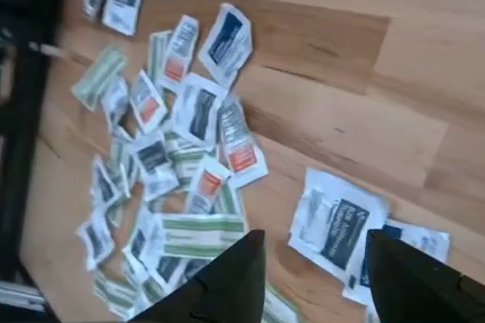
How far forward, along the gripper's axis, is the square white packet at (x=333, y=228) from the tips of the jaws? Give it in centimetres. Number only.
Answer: 9.5
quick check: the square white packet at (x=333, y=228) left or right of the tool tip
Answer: right
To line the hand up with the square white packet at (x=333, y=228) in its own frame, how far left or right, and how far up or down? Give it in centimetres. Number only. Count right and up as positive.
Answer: [1.9, -4.6]
